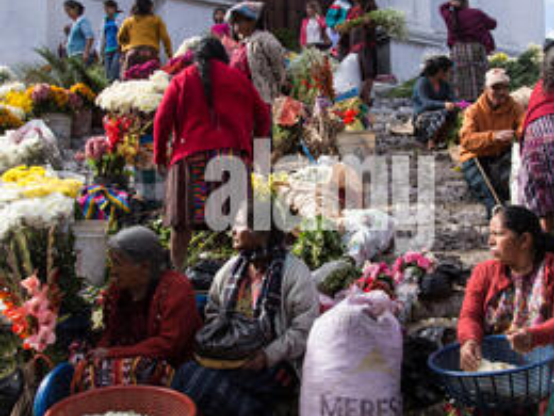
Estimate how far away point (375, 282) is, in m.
4.38
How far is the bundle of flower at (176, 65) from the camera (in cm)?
605.1
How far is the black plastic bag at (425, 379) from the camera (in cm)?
346.4
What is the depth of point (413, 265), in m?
4.59
